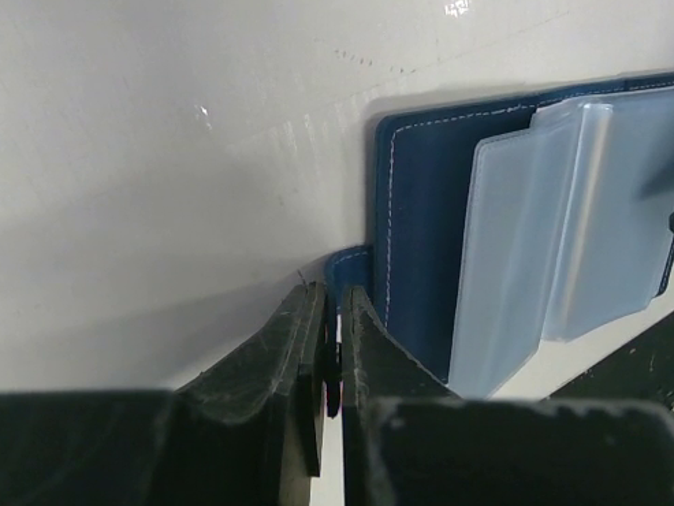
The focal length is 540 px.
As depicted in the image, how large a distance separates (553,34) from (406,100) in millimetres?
55

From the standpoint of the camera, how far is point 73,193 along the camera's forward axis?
0.398 feet

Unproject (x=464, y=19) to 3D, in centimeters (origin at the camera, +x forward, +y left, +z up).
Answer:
(14.6, -3.5, 6.5)

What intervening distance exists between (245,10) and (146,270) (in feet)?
0.222

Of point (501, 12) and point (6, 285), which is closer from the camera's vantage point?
point (6, 285)

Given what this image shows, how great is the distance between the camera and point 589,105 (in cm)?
17.2

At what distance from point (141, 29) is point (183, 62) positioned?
11 mm

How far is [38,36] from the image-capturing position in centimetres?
10.6

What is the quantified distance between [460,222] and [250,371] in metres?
0.099

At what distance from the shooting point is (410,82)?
0.481 feet

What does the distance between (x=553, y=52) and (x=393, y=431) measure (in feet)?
0.537

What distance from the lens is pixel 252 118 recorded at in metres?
0.132

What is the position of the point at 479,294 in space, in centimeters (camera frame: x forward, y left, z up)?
(16.9, -4.5, -1.3)

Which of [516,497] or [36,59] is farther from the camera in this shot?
[36,59]

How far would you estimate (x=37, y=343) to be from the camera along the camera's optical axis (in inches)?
5.22

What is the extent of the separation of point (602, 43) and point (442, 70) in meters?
0.064

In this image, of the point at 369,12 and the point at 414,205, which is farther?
the point at 414,205

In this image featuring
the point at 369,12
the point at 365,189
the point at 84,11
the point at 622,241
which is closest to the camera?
the point at 84,11

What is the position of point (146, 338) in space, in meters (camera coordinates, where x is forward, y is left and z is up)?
(0.145, 0.051, -0.023)

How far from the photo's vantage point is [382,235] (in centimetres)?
15.6

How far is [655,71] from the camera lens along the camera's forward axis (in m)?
0.188

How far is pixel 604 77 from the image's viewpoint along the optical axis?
0.178 meters

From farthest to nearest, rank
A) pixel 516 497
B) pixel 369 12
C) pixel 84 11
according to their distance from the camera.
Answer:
1. pixel 369 12
2. pixel 84 11
3. pixel 516 497
